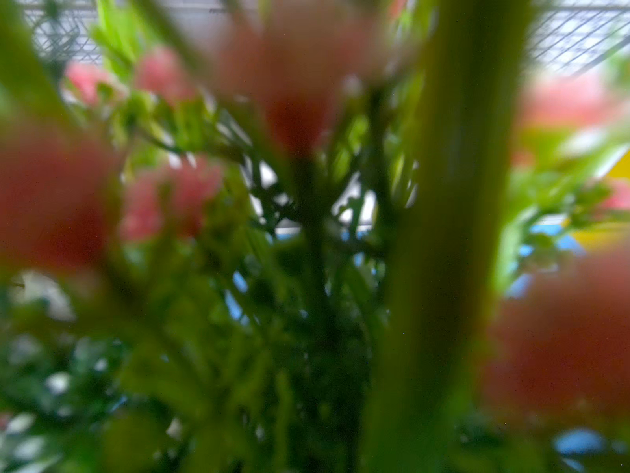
Camera-to-point at (225, 392) range? Tell me briefly. Looks like 2 inches.
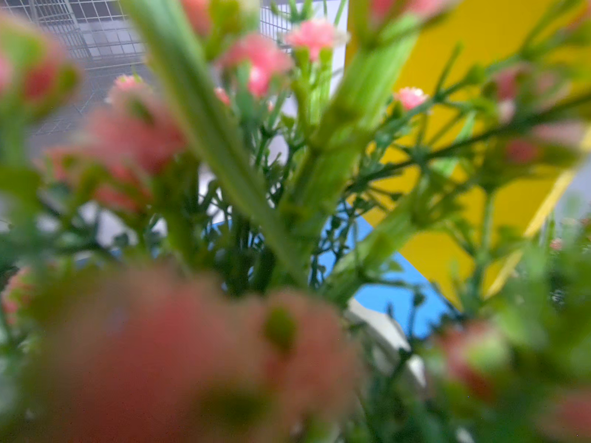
Camera-to-point at (218, 370) range? Tell me briefly. Looks like 2 inches.
